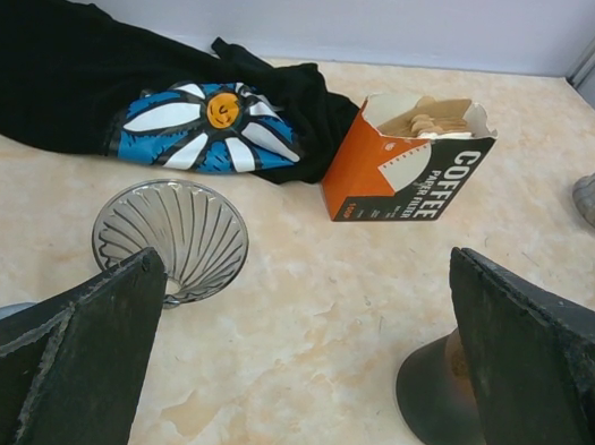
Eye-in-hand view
### Along the approach axis only, how far from the fingertips to the orange filter box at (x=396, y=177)?
(A) 3.4cm
(B) 12.6cm
(C) 24.3cm
(D) 6.5cm
(C)

### am i left of the orange filter box
(A) Yes
(B) No
(A)

